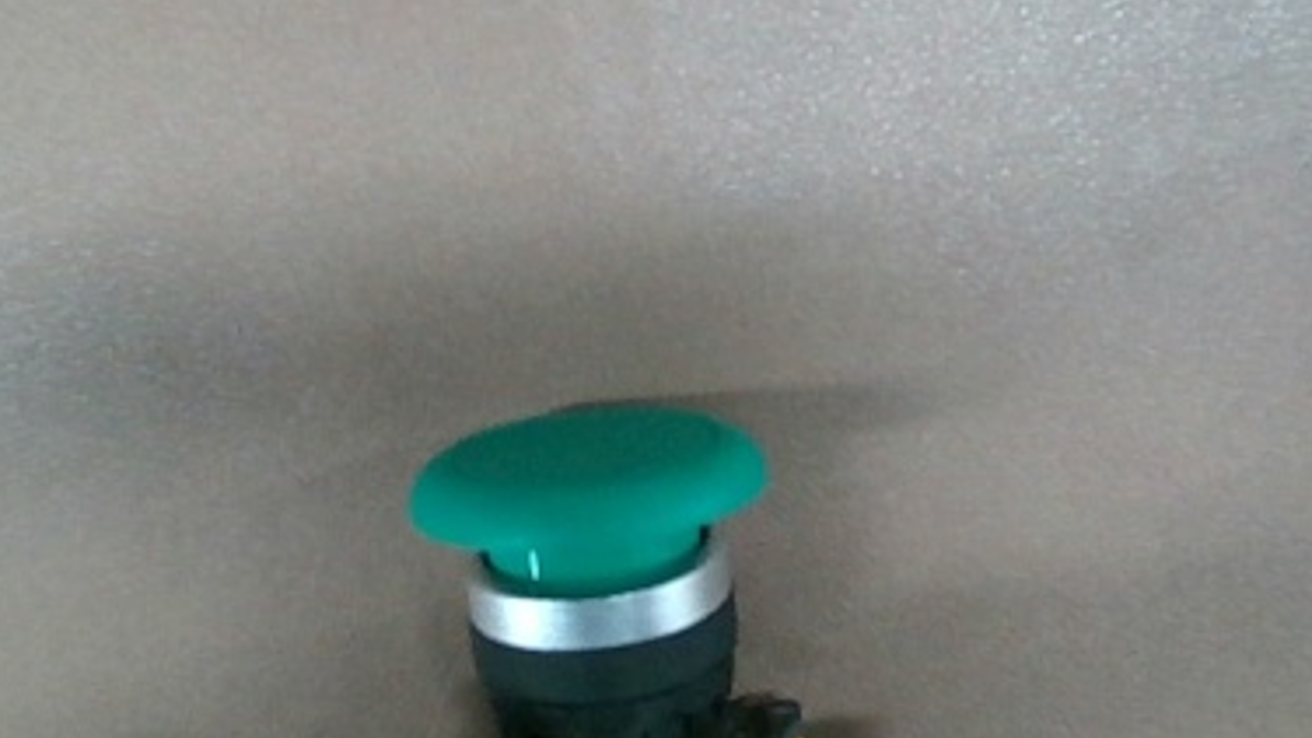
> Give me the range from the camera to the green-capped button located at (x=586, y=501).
13.7 cm
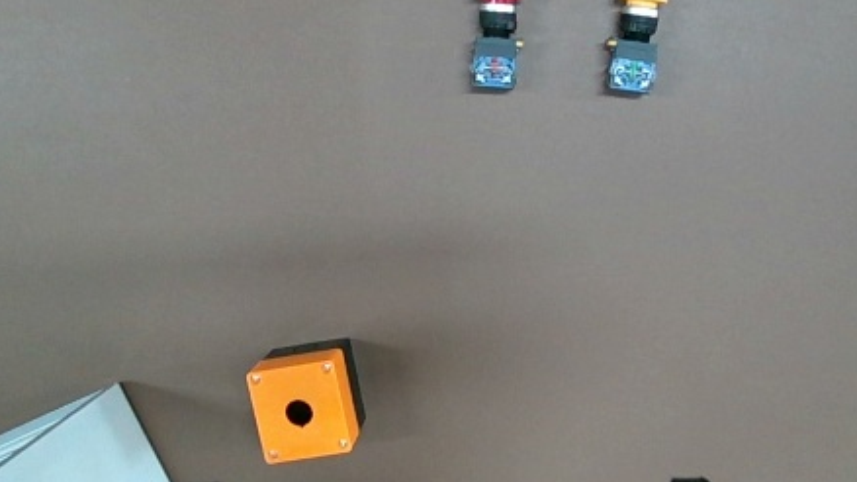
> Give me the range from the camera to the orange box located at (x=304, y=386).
59.6 cm
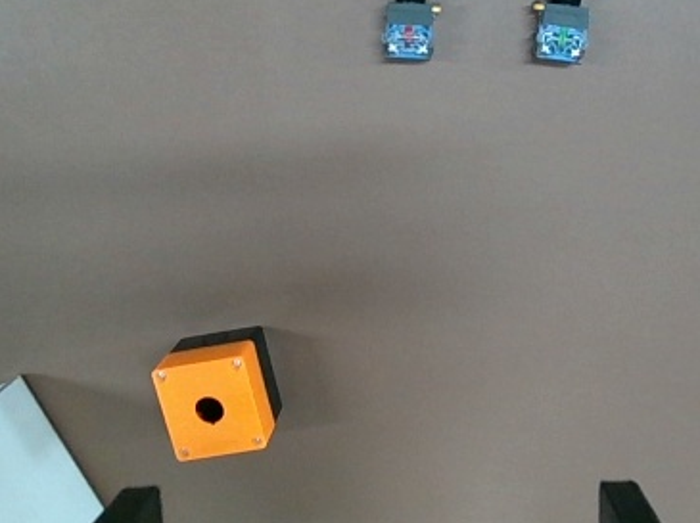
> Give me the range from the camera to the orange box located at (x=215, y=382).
55.2 cm
